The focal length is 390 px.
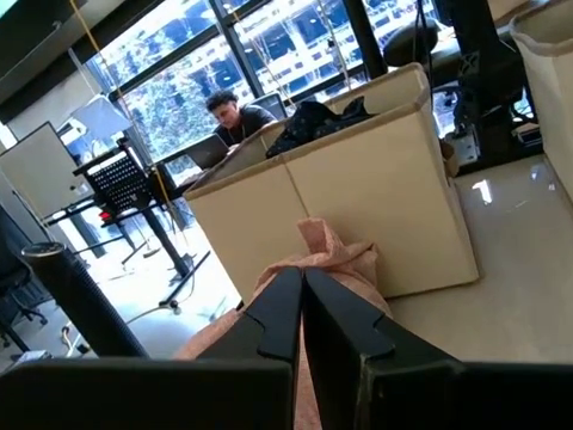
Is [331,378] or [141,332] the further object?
[141,332]

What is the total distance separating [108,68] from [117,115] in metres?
0.449

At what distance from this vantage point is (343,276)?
0.386m

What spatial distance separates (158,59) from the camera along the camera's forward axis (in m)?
3.473

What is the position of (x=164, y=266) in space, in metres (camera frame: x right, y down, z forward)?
(-1.207, 0.510, 3.713)

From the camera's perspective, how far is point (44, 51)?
3.599 metres

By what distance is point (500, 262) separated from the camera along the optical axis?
1.456 ft

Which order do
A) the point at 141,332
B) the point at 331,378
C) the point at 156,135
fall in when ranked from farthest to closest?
the point at 156,135 → the point at 141,332 → the point at 331,378

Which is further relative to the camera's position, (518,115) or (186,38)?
(186,38)

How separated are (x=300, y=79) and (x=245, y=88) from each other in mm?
498

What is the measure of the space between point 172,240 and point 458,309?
10.438 ft

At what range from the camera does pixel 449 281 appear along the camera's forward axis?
43.5cm

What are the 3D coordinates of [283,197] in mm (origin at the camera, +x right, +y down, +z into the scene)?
(-4, -20, 442)

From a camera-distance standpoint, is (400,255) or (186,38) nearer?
(400,255)

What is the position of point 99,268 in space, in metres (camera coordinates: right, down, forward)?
(-2.129, 0.604, 4.229)

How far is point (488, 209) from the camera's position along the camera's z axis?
548 millimetres

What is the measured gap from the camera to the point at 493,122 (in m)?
0.632

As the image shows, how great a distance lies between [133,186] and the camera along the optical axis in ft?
8.441

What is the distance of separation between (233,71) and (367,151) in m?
3.248

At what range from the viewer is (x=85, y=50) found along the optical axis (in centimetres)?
358.6

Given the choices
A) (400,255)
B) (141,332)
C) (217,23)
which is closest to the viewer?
(400,255)

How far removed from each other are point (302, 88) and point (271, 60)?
0.354m

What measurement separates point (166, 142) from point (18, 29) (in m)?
1.804
